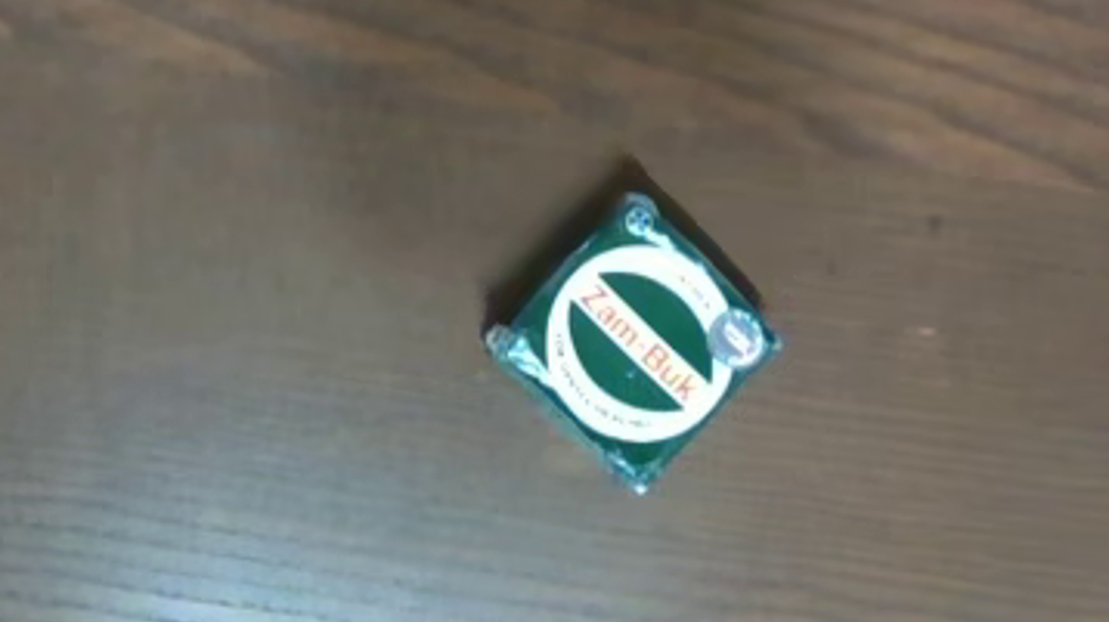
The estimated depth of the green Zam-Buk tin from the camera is 29 centimetres.
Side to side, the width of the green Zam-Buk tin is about 6 centimetres.
